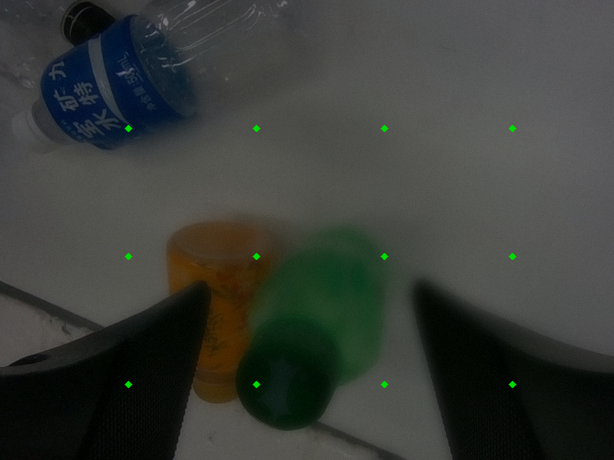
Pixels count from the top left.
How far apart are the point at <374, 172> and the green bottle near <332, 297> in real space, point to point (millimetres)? 131 mm
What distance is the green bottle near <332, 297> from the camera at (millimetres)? 140 mm
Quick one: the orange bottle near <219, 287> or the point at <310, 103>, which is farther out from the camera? The point at <310, 103>
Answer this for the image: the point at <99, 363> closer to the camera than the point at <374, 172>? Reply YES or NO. YES
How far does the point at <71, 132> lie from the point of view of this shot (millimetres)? 229 mm
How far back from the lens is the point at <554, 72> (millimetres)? 221 mm
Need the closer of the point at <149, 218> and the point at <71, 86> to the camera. The point at <71, 86>
